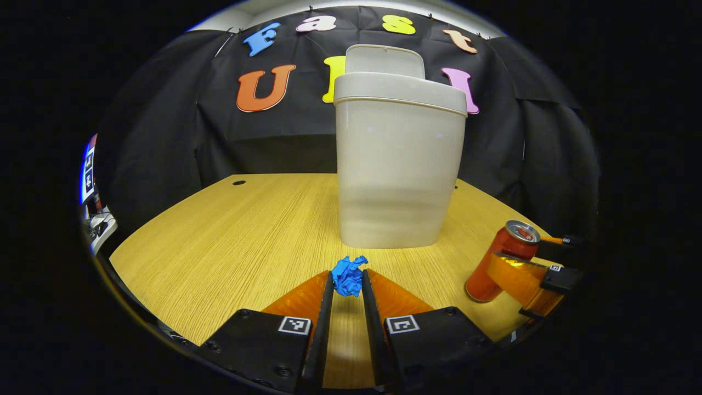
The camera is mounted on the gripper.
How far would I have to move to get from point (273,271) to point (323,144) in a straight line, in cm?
54.7 centimeters
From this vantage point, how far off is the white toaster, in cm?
not visible
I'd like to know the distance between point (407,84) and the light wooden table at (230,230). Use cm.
39.8 centimeters
